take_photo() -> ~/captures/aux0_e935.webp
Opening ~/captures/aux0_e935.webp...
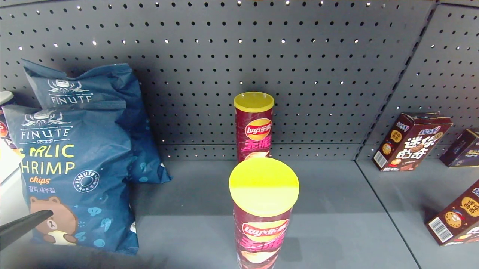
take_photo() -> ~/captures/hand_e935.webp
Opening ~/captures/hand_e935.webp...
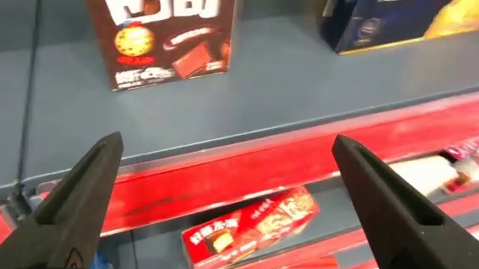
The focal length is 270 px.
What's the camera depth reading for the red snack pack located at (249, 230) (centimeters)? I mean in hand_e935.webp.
46.0
